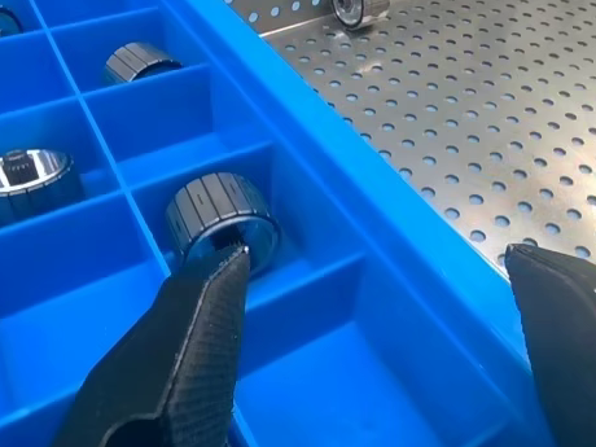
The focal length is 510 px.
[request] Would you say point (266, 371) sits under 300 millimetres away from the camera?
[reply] yes
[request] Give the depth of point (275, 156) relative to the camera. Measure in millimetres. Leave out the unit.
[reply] 177
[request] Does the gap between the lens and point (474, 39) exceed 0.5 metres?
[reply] no
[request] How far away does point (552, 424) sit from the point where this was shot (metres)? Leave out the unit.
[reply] 0.086
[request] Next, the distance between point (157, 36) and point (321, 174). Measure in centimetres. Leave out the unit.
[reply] 13.7
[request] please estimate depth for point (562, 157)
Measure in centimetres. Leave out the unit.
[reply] 23.9
